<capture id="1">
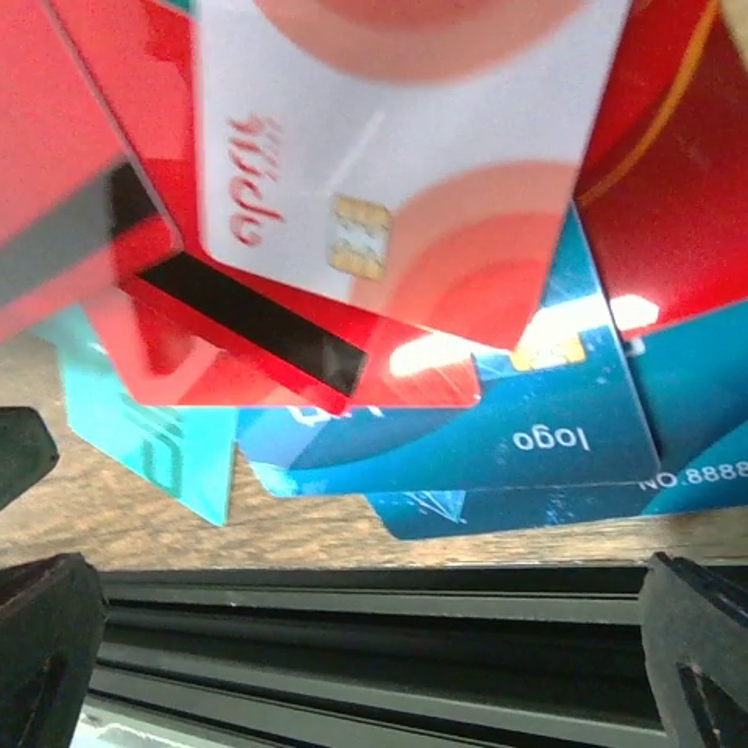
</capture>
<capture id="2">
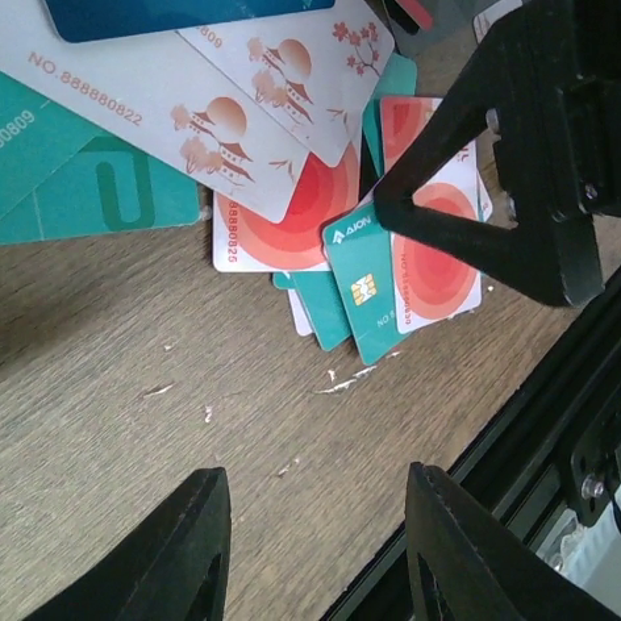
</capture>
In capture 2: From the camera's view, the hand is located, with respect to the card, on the right.
